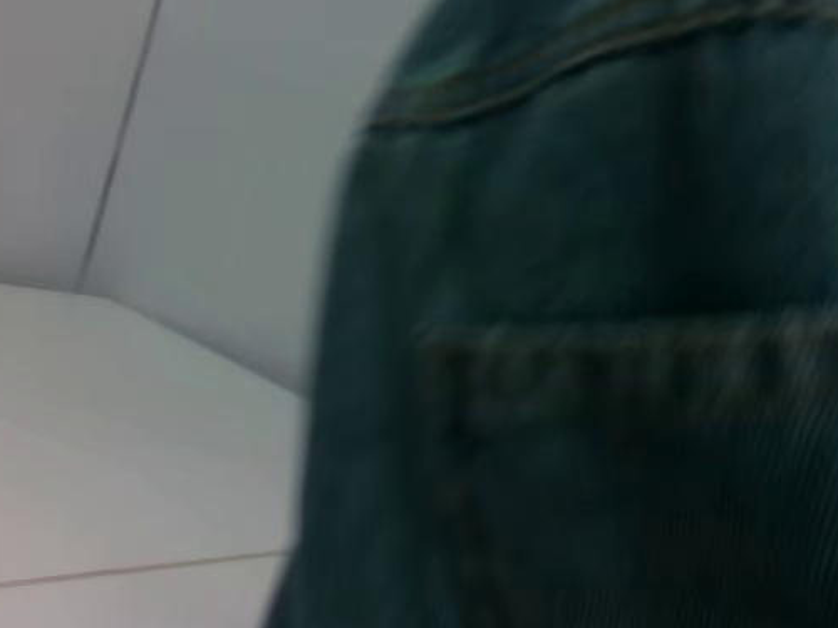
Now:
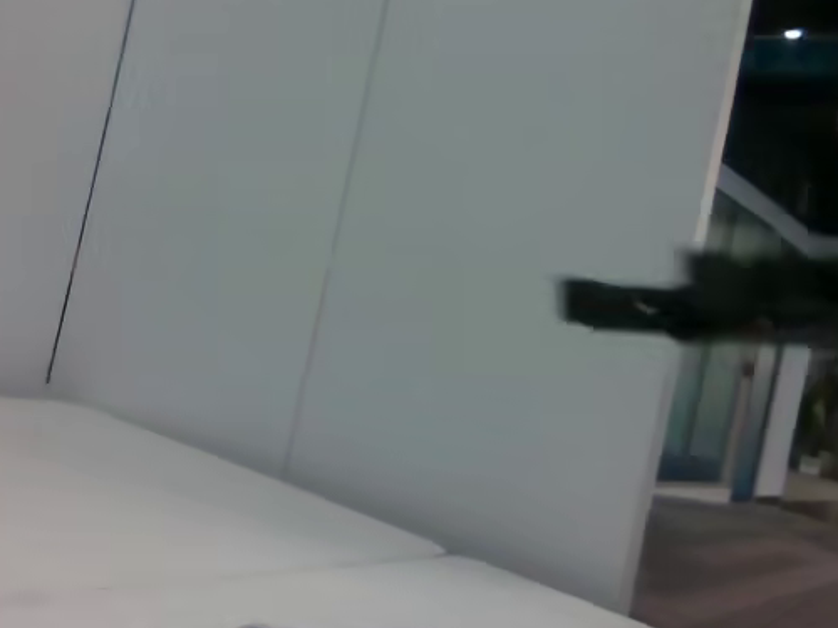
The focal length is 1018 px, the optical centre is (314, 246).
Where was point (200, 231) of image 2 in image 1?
[256, 118]
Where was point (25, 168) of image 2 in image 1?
[60, 29]
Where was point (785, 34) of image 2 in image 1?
out of view
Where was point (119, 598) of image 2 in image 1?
[68, 612]
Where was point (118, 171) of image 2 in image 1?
[168, 41]
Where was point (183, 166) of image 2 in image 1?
[242, 39]
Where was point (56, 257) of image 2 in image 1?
[92, 136]
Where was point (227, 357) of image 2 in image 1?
[277, 267]
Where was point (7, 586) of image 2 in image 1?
out of view
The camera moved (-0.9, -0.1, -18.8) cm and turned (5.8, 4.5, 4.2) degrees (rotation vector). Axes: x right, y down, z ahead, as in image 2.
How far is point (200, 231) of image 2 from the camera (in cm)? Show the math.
In image 1: (256, 118)
Lens distortion: small
Without the rotation = (256, 118) rotated by (-5.8, -4.5, -4.2) degrees = (171, 229)
Parallax in x = 171 − 200 = -29 px
Pixels from centre = 171 − 314 = -143 px
Depth = (focal length × move right − pixels from centre × move ahead) / parallax = (1018 × (-0.9) − (-143) × (-18.8)) / (-29) = (-916.2 − 2688.4) / (-29) = -3604.6 / (-29) = 124.3 cm
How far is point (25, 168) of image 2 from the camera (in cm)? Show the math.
In image 1: (60, 29)
Lens distortion: small
Without the rotation = (60, 29) rotated by (-5.8, -4.5, -4.2) degrees = (-34, 153)
Parallax in x = -34 − 25 = -59 px
Pixels from centre = -34 − 314 = -348 px
Depth = (focal length × move right − pixels from centre × move ahead) / parallax = (1018 × (-0.9) − (-348) × (-18.8)) / (-59) = (-916.2 − 6542.4) / (-59) = -7458.6 / (-59) = 126.4 cm
